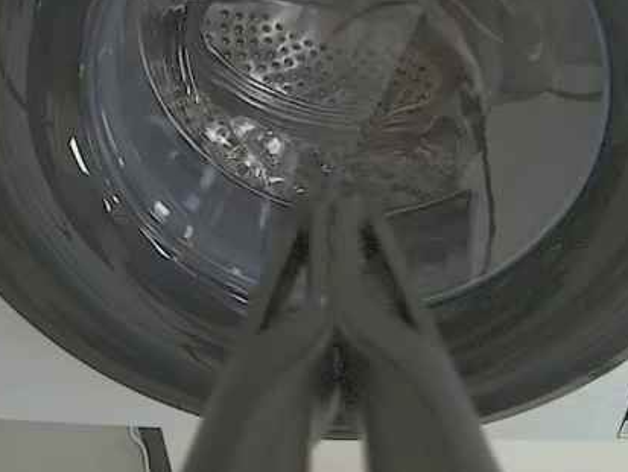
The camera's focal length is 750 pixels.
ok so the surface at (204, 251) and the surface at (402, 69), which one is further away from the camera in this shot surface at (204, 251)
Depth reading at the surface at (206, 267)? (Unit: inches) 19.4
Checking: how far is the surface at (110, 73) from my camera right now? (Unit: inches) 16.4
